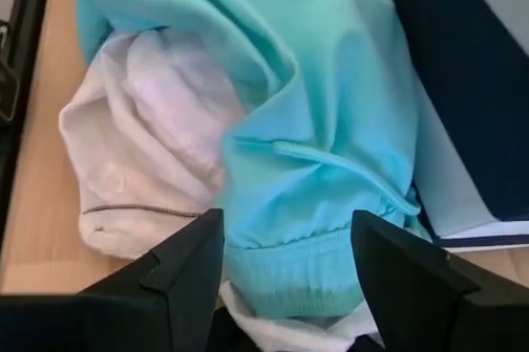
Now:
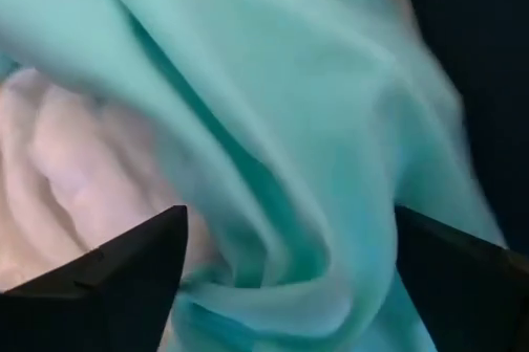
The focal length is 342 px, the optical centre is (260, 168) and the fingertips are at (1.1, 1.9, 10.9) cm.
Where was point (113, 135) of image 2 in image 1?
[177, 65]
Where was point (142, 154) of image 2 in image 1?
[195, 73]
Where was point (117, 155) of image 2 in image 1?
[180, 76]
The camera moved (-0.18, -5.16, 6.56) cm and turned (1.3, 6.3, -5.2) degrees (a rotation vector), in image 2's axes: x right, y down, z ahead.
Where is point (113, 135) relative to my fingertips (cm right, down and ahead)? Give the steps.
Same point in image 1: (177, 65)
Lens distortion: small
With the camera's turn undone = (177, 65) rotated by (-1.3, -6.3, 5.2) degrees = (146, 61)
Parallax in y = 61 − 135 = -74 px
Pixels from centre = 61 − 168 = -107 px
Depth = (focal length × move down − pixels from centre × move ahead) ÷ parallax = (342 × (-5.16) − (-107) × 6.56) ÷ (-74) = (-1764.72 − (-701.92)) ÷ (-74) = -1062.8 ÷ (-74) = 14.4 cm
Right of the camera = (x − centre x) × depth ÷ focal length = (113 − 260) × 14.4 ÷ 342 = -6.2 cm
Down from the camera = (y − centre y) × depth ÷ focal length = (135 − 168) × 14.4 ÷ 342 = -1.4 cm
Offset = (right, down, depth) − fingertips = (-6.2, -1.4, 14.4) − (1.1, 1.9, 10.9) = (-7.3, -3.3, 3.5) cm
Would closing now pinch that exact spot? no
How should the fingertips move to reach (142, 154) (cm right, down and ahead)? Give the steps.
Same point in image 1: (195, 73)
Lens distortion: small
With the camera's turn undone = (195, 73) rotated by (-1.3, -6.3, 5.2) degrees = (164, 72)
Parallax in y = 72 − 154 = -82 px
Pixels from centre = 72 − 168 = -96 px
Depth = (focal length × move down − pixels from centre × move ahead) ÷ parallax = (342 × (-5.16) − (-96) × 6.56) ÷ (-82) = (-1764.72 − (-629.76)) ÷ (-82) = -1134.96 ÷ (-82) = 13.8 cm
Right of the camera = (x − centre x) × depth ÷ focal length = (142 − 260) × 13.8 ÷ 342 = -4.8 cm
Down from the camera = (y − centre y) × depth ÷ focal length = (154 − 168) × 13.8 ÷ 342 = -0.6 cm
Offset = (right, down, depth) − fingertips = (-4.8, -0.6, 13.8) − (1.1, 1.9, 10.9) = (-5.9, -2.5, 2.9) cm
Would closing now pinch that exact spot? no
